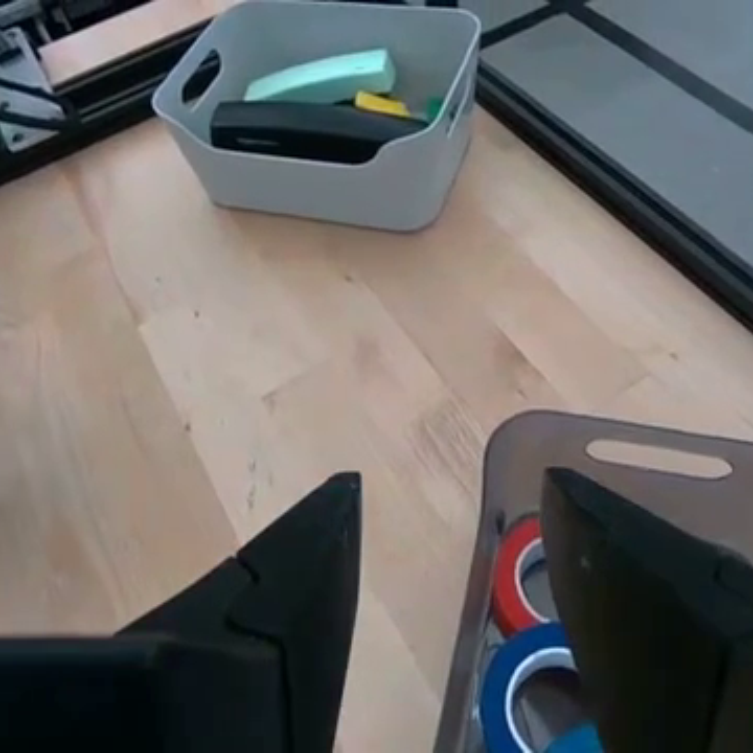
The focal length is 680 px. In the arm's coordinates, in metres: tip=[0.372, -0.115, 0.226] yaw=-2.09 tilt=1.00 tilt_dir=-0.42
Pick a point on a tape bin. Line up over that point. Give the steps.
Tape bin: pixel (695, 471)
Where the gripper would land: (486, 709)
Error right in the image ~ 0.099 m
Error up in the image ~ 0.095 m
Image right, in the arm's axes = (cos(yaw), sin(yaw)) = (cos(-2.09), sin(-2.09)) = (-0.496, -0.868)
Image up, in the arm's axes = (-sin(yaw), cos(yaw)) = (0.868, -0.496)
Move = error right * image right + error up * image up = 0.099 * (-0.496, -0.868) + 0.095 * (0.868, -0.496) = (0.033, -0.133) m
Target = tip + move = (0.372, -0.115) + (0.033, -0.133) = (0.405, -0.248) m
Distance to move = sqrt(0.033**2 + (-0.133)**2) = 0.137 m
Lined up before the move (within 0.02 m)? 0.137 >= 0.02, so no
